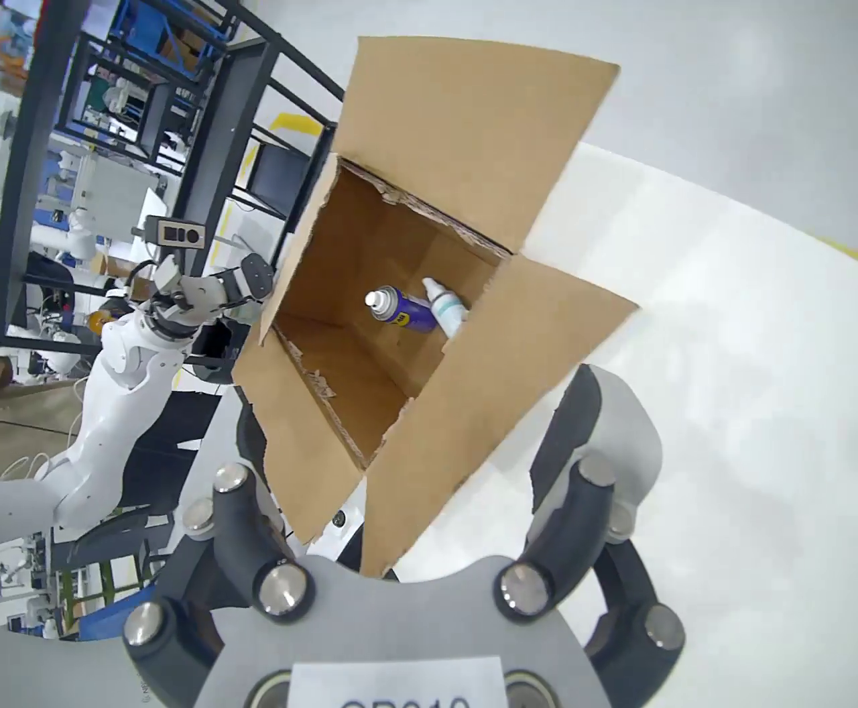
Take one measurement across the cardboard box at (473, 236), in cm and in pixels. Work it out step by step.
Actual size ≈ 39.2 cm
Edge pixels: (365, 521), (545, 50)
Size in the image = √((545 − 365)² + (521 − 50)²) = 504 px
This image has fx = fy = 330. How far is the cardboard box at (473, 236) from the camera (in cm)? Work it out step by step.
Distance = focal length × actual size / size in the image = 330 × 39.2 / 504 = 25.7 cm
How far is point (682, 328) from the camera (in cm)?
29.5
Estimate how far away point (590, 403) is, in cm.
8.4
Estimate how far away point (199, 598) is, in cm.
6.8
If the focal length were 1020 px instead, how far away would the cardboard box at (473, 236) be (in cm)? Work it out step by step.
Distance = focal length × actual size / size in the image = 1020 × 39.2 / 504 = 79.3 cm
